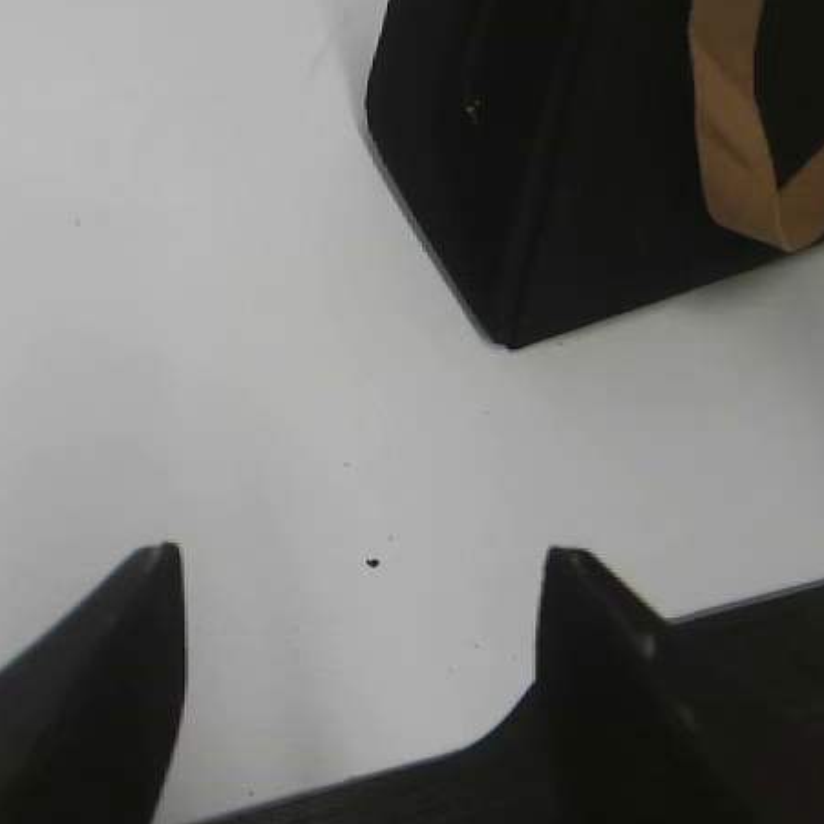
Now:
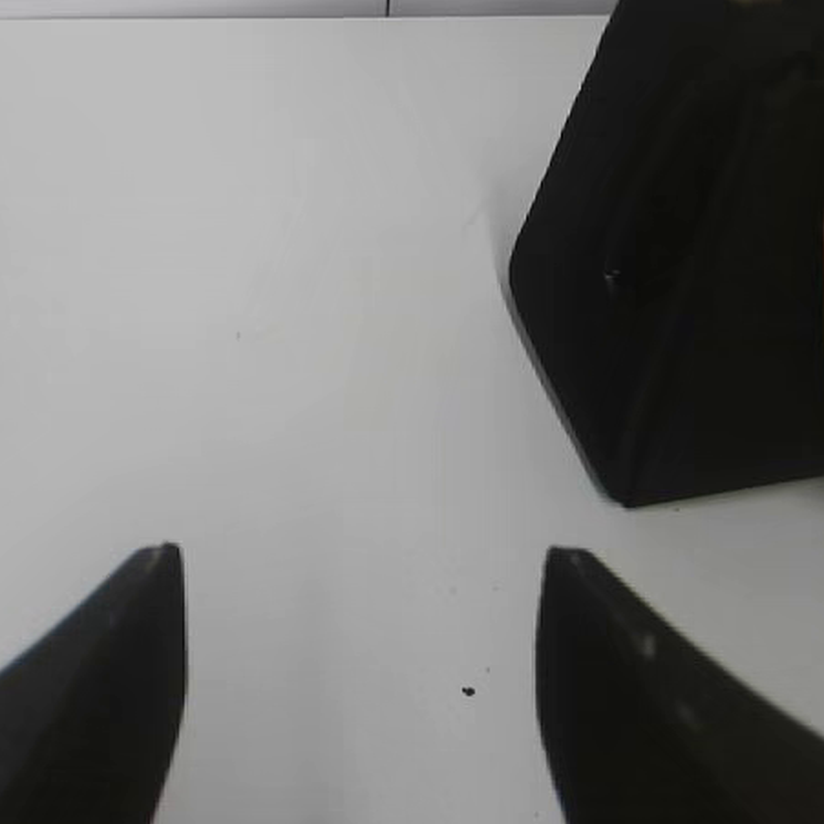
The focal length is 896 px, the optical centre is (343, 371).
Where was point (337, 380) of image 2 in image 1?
[196, 257]
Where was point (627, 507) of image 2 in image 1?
[511, 349]
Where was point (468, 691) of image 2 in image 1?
[372, 563]
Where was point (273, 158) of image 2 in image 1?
[86, 2]
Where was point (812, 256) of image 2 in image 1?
[677, 65]
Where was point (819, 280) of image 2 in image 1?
[686, 90]
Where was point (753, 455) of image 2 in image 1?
[631, 280]
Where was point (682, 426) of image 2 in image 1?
[559, 262]
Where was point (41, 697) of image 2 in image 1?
on the gripper
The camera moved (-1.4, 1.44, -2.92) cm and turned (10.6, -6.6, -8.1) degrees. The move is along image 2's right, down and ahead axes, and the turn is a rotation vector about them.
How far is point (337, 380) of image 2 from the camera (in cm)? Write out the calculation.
In image 1: (196, 257)
Lens distortion: small
Corrected for the turn = (196, 257) rotated by (-10.6, 6.6, 8.1) degrees = (307, 411)
Parallax in y = 411 − 380 = 31 px
Pixels from centre = 411 − 371 = 40 px
Depth = (focal length × move down − pixels from centre × move ahead) / parallax = (896 × 1.44 − 40 × (-2.92)) / 31 = (1290.24 − (-116.8)) / 31 = 1407.04 / 31 = 45.4 cm
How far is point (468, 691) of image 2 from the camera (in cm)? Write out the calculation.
In image 1: (372, 563)
Lens distortion: small
Corrected for the turn = (372, 563) rotated by (-10.6, 6.6, 8.1) degrees = (439, 758)
Parallax in y = 758 − 691 = 67 px
Pixels from centre = 758 − 371 = 387 px
Depth = (focal length × move down − pixels from centre × move ahead) / parallax = (896 × 1.44 − 387 × (-2.92)) / 67 = (1290.24 − (-1130.04)) / 67 = 2420.28 / 67 = 36.1 cm
